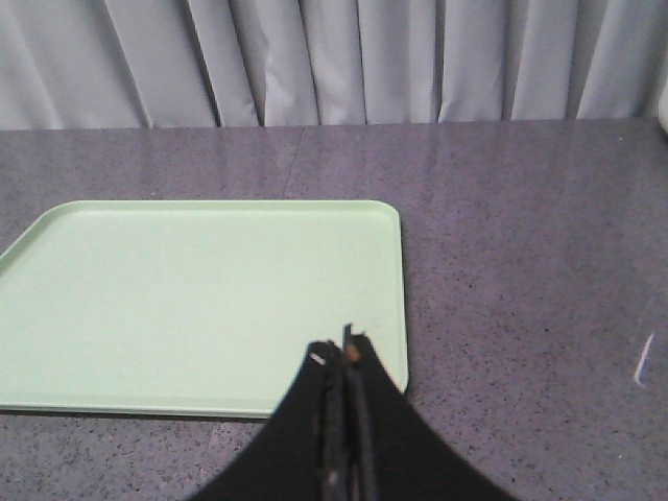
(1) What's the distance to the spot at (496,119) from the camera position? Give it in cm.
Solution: around 72.3 centimetres
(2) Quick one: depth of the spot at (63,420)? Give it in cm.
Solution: around 35.4 centimetres
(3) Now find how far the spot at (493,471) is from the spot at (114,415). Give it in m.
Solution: around 0.249 metres
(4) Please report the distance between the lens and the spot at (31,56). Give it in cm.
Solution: around 73.2 centimetres
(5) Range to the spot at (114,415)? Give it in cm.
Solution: around 35.5 centimetres
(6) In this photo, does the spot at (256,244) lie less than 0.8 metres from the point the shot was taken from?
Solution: yes
